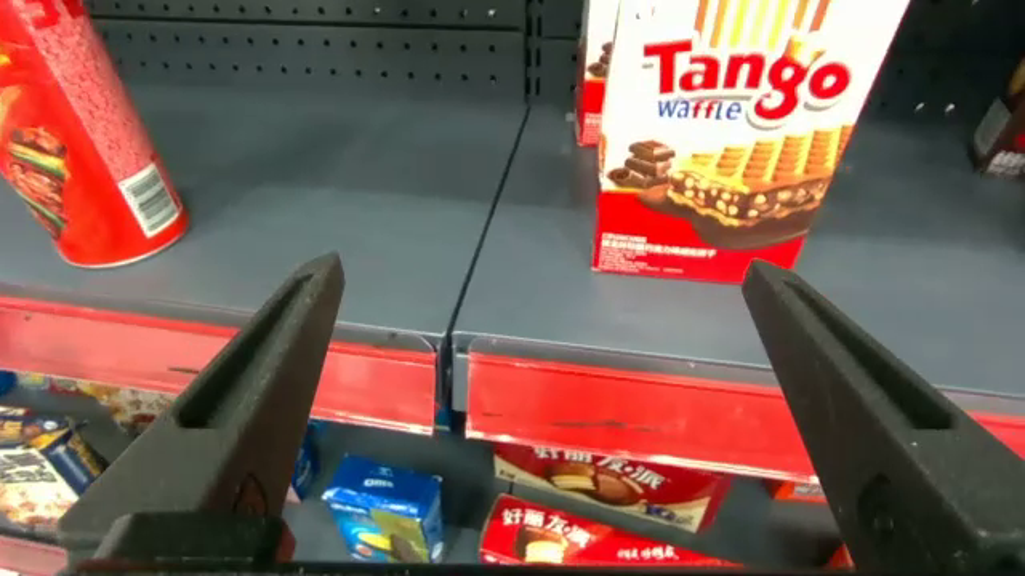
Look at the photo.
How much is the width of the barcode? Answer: 2.2 cm
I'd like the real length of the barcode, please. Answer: 3.1 cm
